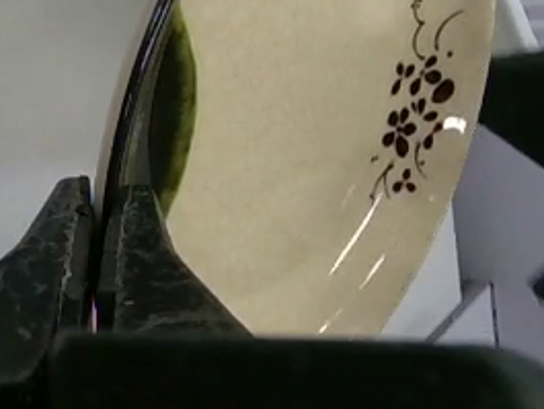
d_depth(the surface at (423, 151), the surface at (193, 301)) = 6.0 inches
farther object (the surface at (267, 48) | the surface at (72, 70)) = the surface at (72, 70)
d(the surface at (436, 58), the surface at (423, 151)) = 1.1 inches
